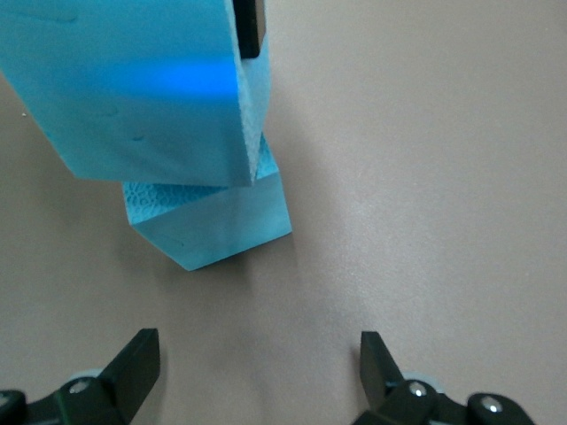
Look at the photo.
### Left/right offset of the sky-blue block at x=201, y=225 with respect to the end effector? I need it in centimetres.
2.6 cm left

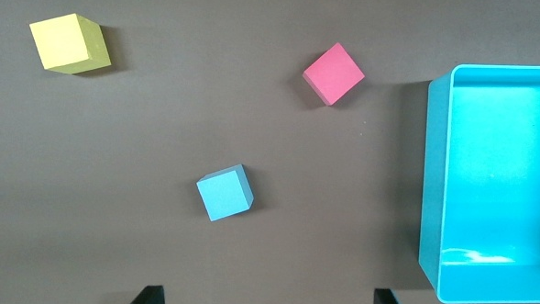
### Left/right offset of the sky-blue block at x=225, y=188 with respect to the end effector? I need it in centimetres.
8.4 cm left

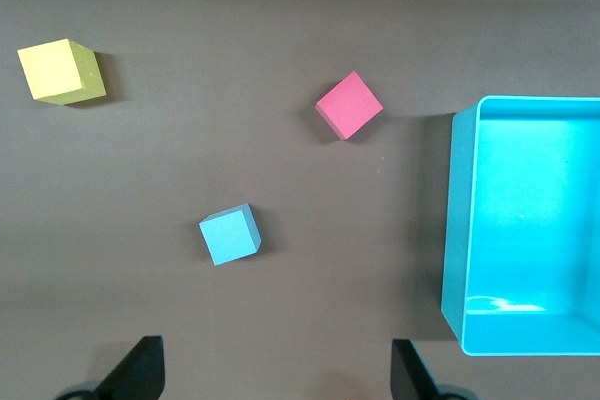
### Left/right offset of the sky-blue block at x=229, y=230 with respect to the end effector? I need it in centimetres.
8.4 cm left

